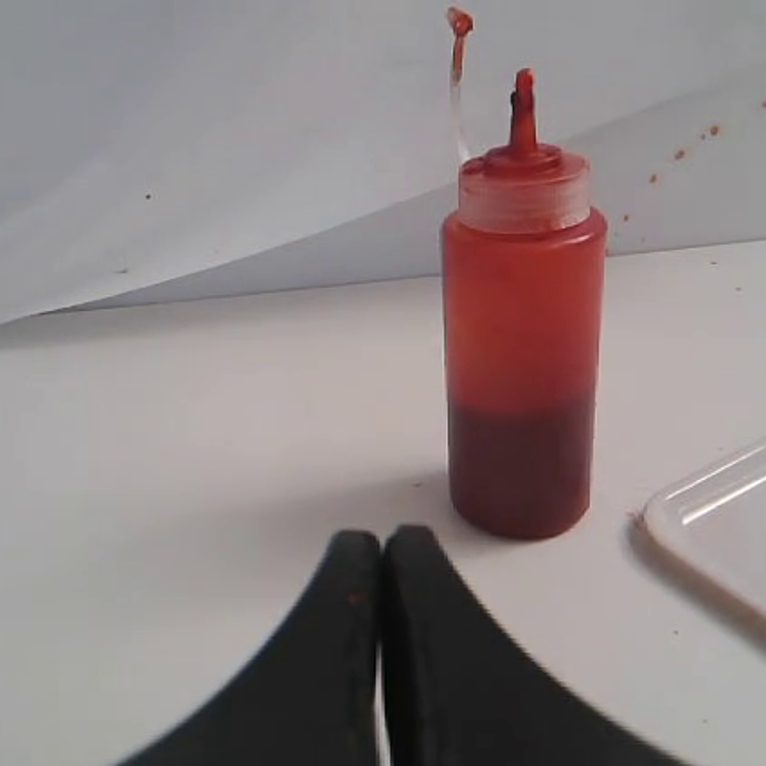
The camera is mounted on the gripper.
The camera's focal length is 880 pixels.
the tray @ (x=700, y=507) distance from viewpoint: 41.5 cm
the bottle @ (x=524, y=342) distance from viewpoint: 36.1 cm
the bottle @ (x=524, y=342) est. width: 6.5 cm
